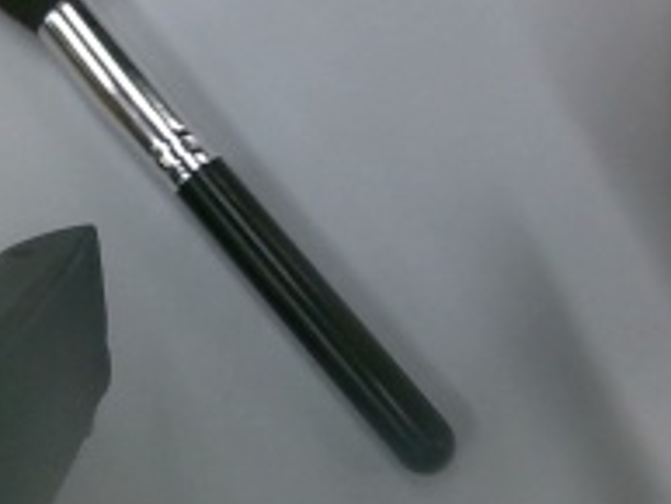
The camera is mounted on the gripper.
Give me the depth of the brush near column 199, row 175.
15.1 centimeters

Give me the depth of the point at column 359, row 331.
14.8 centimeters

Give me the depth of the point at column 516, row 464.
15.2 centimeters

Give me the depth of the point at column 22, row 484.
7.7 centimeters

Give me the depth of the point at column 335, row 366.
14.9 centimeters

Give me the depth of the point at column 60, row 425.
8.6 centimeters

